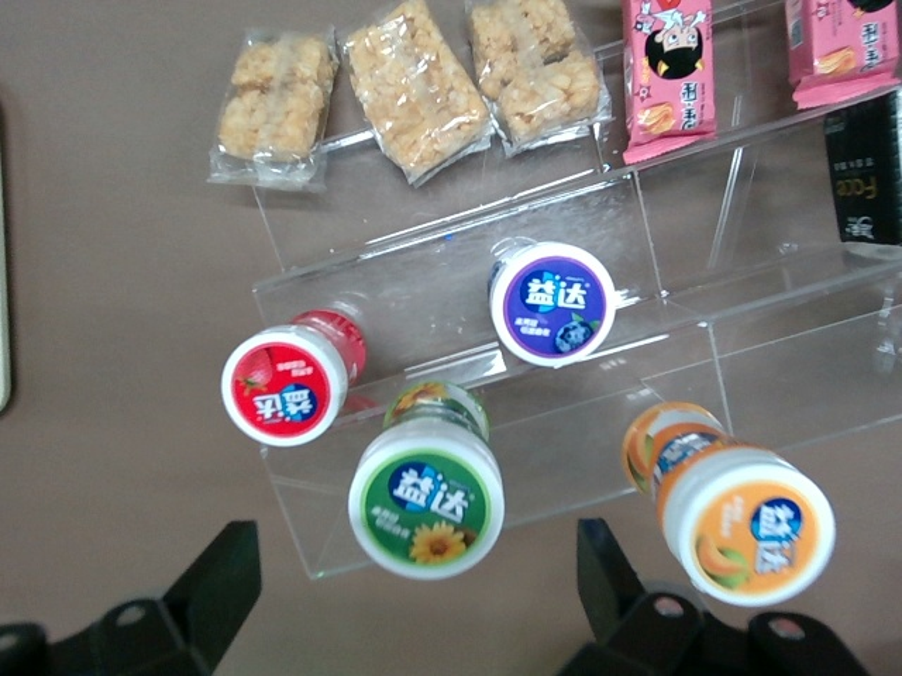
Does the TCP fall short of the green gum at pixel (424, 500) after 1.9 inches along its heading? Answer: No
